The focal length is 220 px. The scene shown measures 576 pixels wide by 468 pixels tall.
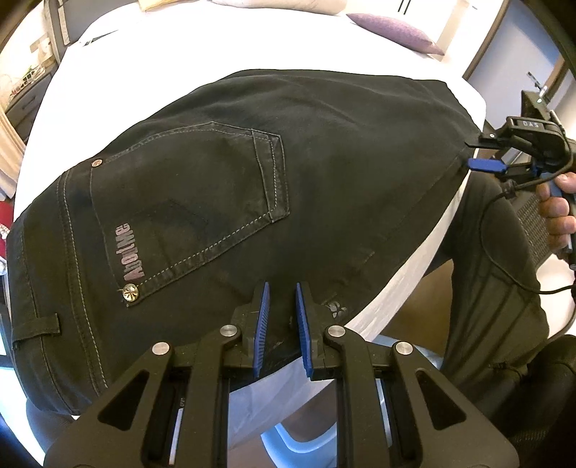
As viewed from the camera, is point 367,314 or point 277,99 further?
point 277,99

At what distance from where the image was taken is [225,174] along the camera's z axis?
14.0 cm

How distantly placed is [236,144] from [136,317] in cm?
13.4

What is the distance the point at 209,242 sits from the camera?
4.89 inches

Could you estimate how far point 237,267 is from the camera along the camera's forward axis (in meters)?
0.12

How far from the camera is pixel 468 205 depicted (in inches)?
9.33

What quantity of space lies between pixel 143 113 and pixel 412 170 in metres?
0.30

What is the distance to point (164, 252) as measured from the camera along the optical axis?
0.379ft

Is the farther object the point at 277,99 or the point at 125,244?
the point at 277,99

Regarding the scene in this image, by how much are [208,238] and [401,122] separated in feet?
0.74

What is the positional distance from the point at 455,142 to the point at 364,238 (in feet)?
0.70

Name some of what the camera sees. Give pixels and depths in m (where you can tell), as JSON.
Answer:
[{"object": "bed", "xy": [90, 65]}, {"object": "pants", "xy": [306, 151], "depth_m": 0.157}]

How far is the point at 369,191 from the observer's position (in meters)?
0.15

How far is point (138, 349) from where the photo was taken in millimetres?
93

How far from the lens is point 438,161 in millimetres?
182

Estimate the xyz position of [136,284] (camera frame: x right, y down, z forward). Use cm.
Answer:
(-8.3, 2.8, 10.5)

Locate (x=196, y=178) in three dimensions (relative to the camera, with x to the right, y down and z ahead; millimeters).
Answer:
(-56, -37, 134)

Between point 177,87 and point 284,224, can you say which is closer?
point 284,224
